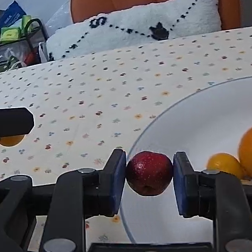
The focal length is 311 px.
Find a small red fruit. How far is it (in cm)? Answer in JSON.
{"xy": [149, 173], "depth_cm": 11.8}
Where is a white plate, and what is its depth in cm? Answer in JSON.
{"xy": [184, 108], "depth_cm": 26.8}
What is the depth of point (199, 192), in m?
0.095
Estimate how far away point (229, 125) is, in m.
0.266
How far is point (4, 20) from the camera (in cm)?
190.4
